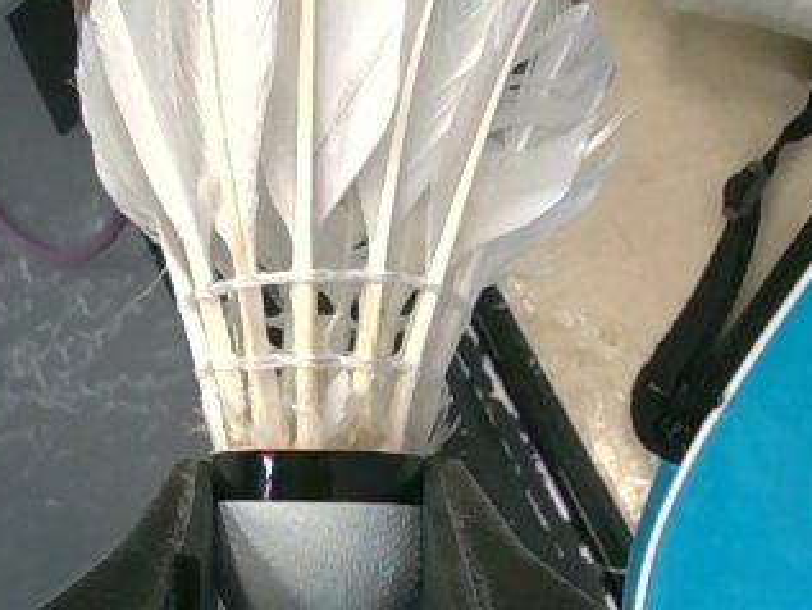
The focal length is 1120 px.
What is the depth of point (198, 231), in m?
0.129
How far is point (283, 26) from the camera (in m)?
0.121
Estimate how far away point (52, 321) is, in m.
0.497
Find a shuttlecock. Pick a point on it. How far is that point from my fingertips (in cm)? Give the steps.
Where the fingertips would meet: at (323, 475), depth ≈ 15.0 cm
Shuttlecock: at (349, 67), depth ≈ 12.1 cm
Ahead = object depth - fingertip depth = 12.1 - 15.0 = -2.9 cm
Right of the fingertips ≈ 0.3 cm
Down from the fingertips ≈ -4.7 cm
Distance = √(ahead² + right² + down²) = √((-2.9)² + 0.3² + (-4.7)²) = 5.5 cm
